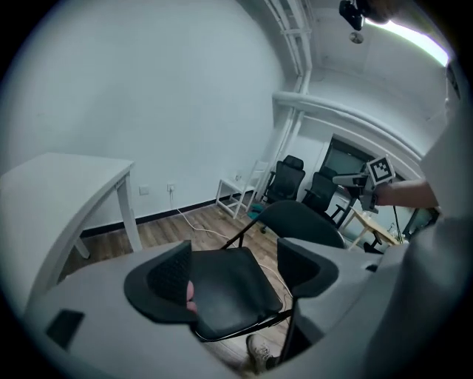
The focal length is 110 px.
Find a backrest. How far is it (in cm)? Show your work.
Position in the image: (288, 178)
Endpoints: (273, 179), (299, 187)
Size in the image = sqrt((299 - 273)^2 + (187 - 179)^2) = 27 px
Actual size: about 45.7 cm
Depth = focal length * actual size / size in the image = 110 * 45.7 / 27 = 186.2 cm
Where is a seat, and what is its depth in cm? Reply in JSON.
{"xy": [239, 278], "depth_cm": 42.6}
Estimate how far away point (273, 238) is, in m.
1.374
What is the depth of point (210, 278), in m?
0.388
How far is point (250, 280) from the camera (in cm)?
43.1
